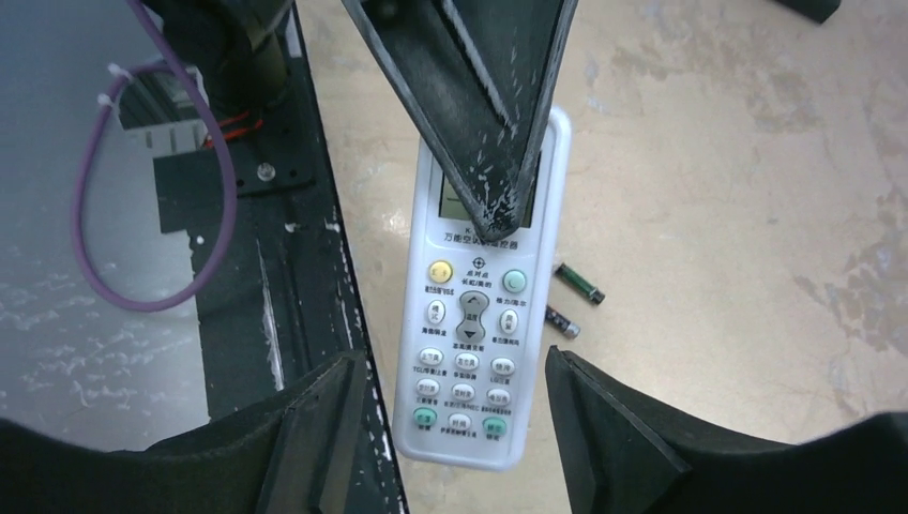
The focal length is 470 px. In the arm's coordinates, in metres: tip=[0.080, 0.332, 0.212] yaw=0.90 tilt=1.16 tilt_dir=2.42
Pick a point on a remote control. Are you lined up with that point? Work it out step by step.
Remote control: pixel (470, 321)
Where the gripper would land if it went straight down: (453, 350)
Error right in the picture ≈ 0.005 m
Error up in the picture ≈ 0.009 m
Picture right, in the arm's axes = (cos(yaw), sin(yaw)) = (cos(0.90), sin(0.90)) = (0.622, 0.783)
Picture up, in the arm's axes = (-sin(yaw), cos(yaw)) = (-0.783, 0.622)
Move = error right × picture right + error up × picture up = 0.005 × (0.622, 0.783) + 0.009 × (-0.783, 0.622) = (-0.004, 0.010) m
Target = tip + move = (0.080, 0.332) + (-0.004, 0.010) = (0.076, 0.342) m
Length of the move = √((-0.004)² + 0.010²) = 0.011 m
Lined up (within 0.02 m)? 0.011 < 0.02, so yes
